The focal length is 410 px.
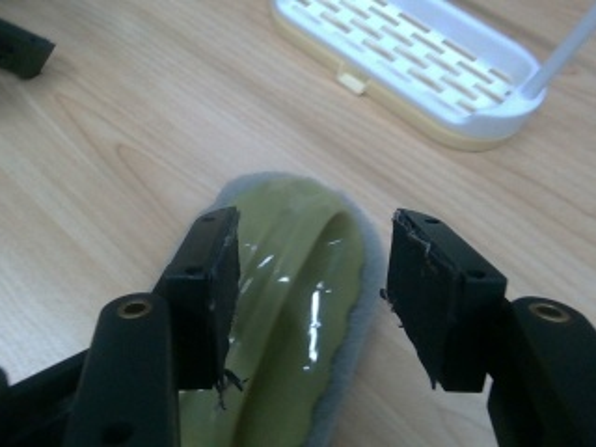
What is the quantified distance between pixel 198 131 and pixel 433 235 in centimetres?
15.1

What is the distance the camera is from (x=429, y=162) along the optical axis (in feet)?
0.699

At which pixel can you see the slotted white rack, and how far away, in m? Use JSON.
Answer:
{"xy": [429, 64], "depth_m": 0.231}

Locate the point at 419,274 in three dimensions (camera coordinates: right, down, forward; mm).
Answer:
(27, 11, 90)

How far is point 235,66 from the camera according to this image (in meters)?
0.230

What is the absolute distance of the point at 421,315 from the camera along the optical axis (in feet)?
0.289

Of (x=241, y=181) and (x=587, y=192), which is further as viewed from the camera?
(x=587, y=192)

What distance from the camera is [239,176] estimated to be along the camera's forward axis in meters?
0.197

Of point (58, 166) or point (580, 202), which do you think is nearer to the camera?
point (58, 166)

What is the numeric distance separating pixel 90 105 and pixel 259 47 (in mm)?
102

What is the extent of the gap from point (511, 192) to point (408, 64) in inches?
3.48

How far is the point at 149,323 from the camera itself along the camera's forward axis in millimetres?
65

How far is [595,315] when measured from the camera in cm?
18.6

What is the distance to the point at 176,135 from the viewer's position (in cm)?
20.4

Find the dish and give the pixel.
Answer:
[300, 270]

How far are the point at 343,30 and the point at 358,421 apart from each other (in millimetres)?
204

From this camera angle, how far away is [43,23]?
23.0 centimetres

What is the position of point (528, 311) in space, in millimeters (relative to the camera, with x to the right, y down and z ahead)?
(39, 15, 71)

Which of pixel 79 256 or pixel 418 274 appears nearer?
pixel 418 274
